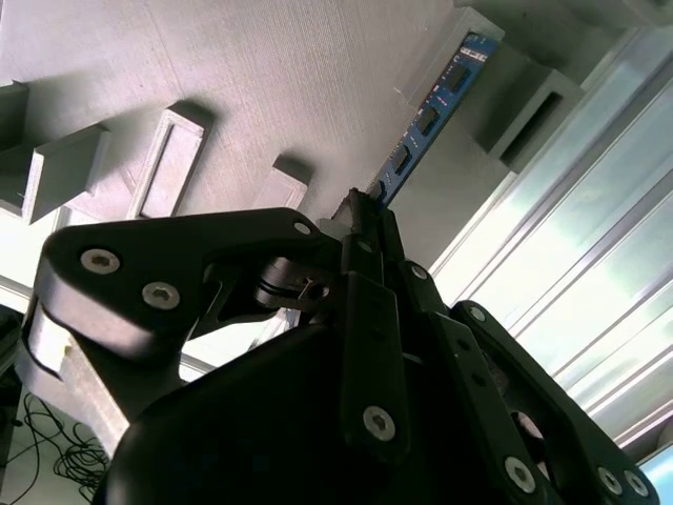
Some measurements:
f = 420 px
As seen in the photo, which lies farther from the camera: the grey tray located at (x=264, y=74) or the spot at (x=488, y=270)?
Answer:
the spot at (x=488, y=270)
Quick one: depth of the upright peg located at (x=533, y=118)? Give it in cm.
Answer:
about 15.0 cm
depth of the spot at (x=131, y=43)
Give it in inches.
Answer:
about 6.3 in
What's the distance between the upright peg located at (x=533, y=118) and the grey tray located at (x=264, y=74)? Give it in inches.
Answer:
about 4.1 in
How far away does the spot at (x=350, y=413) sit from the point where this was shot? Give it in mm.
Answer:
about 65 mm
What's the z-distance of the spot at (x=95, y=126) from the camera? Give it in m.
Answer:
about 0.177 m
